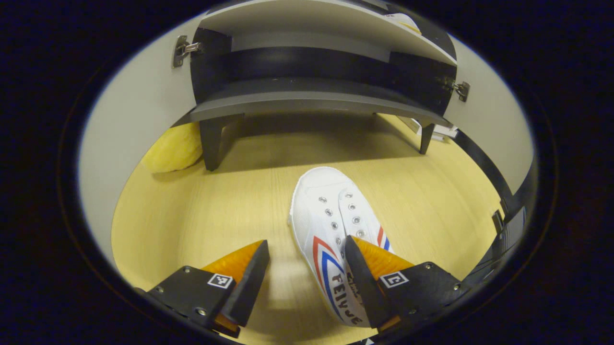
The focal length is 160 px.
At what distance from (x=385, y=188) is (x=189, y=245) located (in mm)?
323

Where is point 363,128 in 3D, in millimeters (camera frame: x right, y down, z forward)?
(155, -141, 378)

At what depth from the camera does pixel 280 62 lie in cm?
30.5

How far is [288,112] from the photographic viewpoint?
417 mm

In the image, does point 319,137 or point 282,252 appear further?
point 319,137

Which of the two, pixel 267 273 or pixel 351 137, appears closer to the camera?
pixel 267 273

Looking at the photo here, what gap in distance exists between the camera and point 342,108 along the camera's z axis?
17.8 cm

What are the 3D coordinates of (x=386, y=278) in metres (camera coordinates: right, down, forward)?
(0.049, 0.072, 0.063)

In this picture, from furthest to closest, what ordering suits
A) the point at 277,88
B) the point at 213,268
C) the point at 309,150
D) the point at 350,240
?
the point at 309,150 > the point at 277,88 > the point at 350,240 > the point at 213,268

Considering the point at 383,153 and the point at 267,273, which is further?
the point at 383,153

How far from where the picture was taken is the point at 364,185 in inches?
9.40

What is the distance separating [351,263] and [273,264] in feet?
0.297

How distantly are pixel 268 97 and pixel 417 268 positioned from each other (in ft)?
0.790

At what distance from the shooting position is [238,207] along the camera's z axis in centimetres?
19.8

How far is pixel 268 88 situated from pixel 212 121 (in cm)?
10.4

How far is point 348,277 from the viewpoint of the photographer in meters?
0.115

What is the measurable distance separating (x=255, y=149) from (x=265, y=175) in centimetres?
8.1

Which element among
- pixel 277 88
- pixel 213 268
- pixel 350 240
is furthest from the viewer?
pixel 277 88

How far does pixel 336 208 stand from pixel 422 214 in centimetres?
17.0

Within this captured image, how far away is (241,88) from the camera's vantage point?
0.210 m

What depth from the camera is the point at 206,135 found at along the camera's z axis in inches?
7.78

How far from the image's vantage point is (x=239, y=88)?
0.216 m

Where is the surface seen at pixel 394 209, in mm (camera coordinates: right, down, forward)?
(139, 63, 207)
